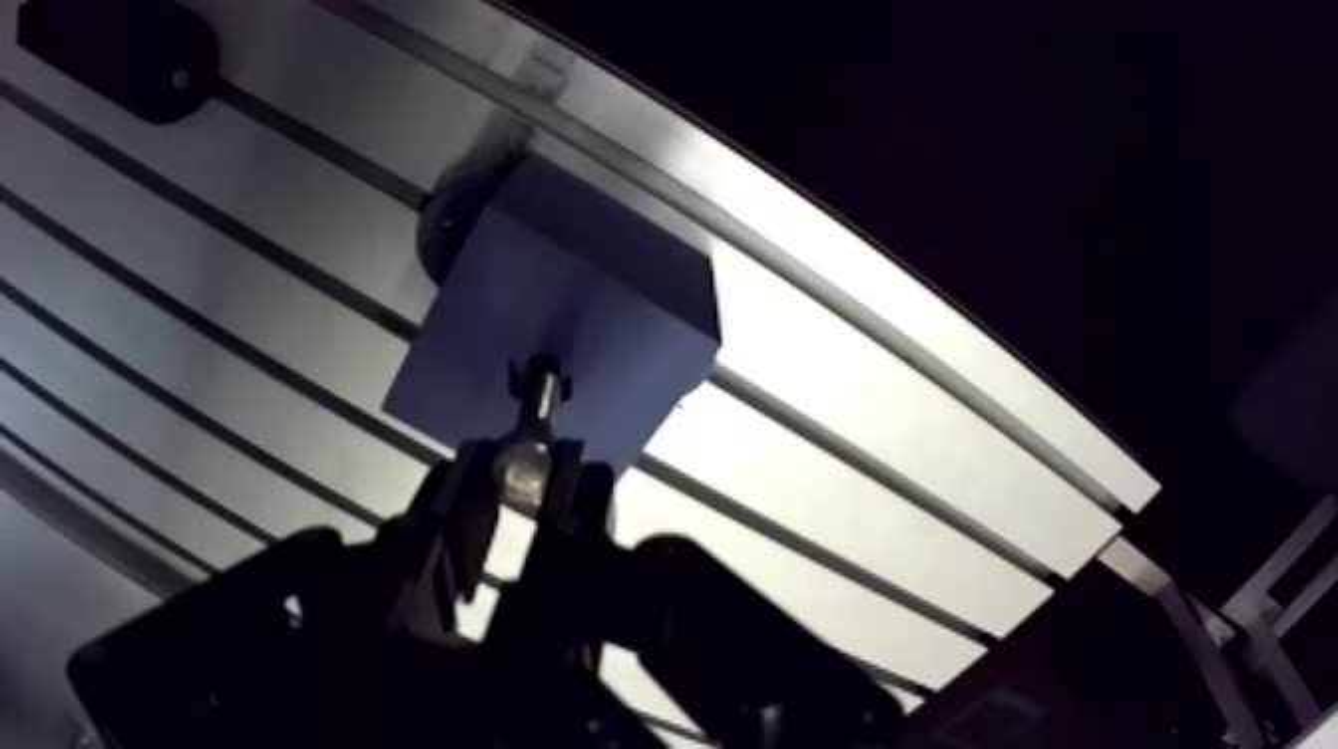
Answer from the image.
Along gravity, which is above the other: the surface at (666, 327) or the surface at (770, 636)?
the surface at (770, 636)
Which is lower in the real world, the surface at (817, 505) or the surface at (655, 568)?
the surface at (817, 505)
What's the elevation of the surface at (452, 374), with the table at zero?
7.0 cm
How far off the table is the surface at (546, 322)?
7.0 cm
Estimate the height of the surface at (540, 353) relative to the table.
7.1 cm
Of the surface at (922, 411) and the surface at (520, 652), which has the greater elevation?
the surface at (520, 652)
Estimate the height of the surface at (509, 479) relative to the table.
12.0 cm
